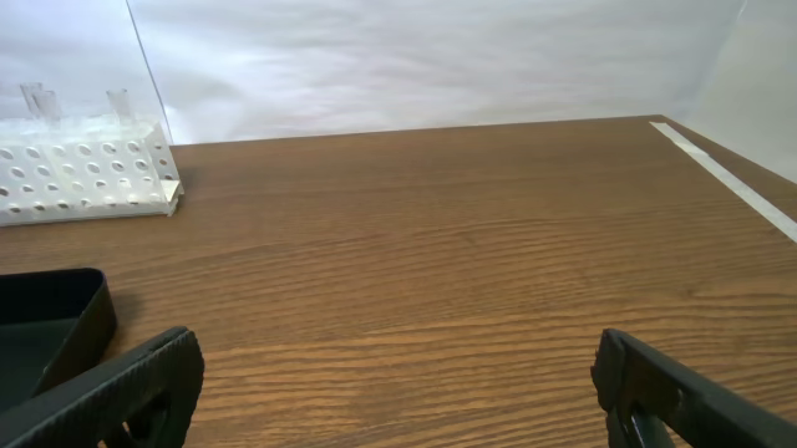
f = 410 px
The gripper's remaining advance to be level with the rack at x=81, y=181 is twenty-six centimetres.
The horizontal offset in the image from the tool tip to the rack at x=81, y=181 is thirty-two centimetres to the left.
